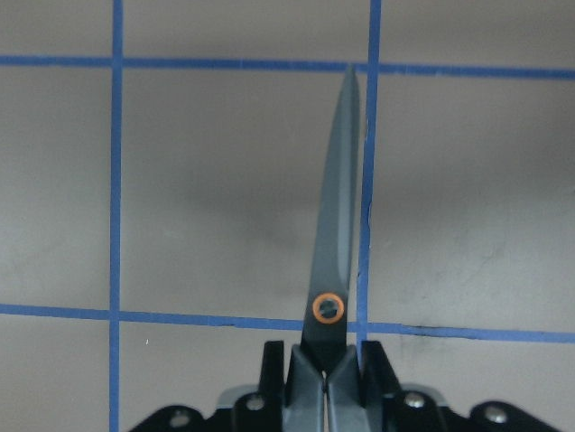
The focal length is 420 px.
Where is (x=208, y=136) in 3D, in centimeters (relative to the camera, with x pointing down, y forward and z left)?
(-7.5, 39.8, 7.6)

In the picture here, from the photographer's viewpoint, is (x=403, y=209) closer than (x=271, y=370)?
No

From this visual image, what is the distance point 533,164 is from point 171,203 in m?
0.34

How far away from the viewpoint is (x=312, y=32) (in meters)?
0.39

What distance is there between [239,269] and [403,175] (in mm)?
180

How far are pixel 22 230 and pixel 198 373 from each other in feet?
0.73

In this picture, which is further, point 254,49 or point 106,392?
point 106,392

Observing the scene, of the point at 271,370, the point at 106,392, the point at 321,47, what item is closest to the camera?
the point at 271,370

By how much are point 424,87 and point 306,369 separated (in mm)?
315

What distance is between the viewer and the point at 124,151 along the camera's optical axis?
403mm

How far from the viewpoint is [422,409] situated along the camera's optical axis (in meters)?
0.11

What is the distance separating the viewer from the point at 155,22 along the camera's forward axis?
393 millimetres

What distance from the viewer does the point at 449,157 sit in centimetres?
38.7

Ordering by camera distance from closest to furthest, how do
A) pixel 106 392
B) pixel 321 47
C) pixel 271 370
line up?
pixel 271 370 → pixel 321 47 → pixel 106 392

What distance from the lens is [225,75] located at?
393mm

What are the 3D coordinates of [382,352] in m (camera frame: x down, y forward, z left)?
(0.048, 0.147, -0.033)

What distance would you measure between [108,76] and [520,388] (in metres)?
0.49

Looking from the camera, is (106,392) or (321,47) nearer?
(321,47)

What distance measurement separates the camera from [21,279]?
1.367 feet

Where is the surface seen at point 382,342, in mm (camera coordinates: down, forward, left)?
(122, 403, -92)

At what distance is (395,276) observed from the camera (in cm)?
39.7

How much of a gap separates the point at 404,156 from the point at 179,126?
215 millimetres

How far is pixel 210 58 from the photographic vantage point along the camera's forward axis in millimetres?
393
